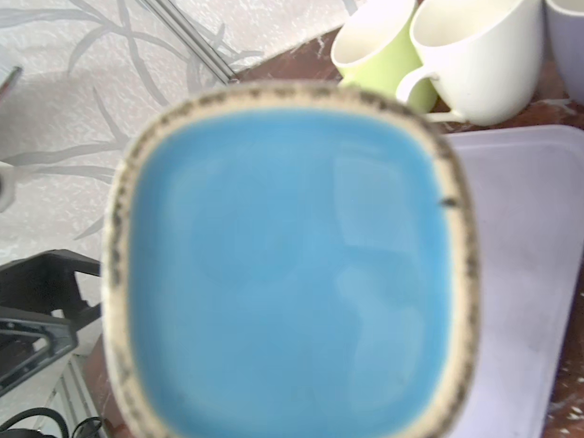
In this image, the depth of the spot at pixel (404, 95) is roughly 26.8 cm.
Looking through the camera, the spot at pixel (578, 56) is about 22.7 cm away.
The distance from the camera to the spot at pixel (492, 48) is 23.4 cm.
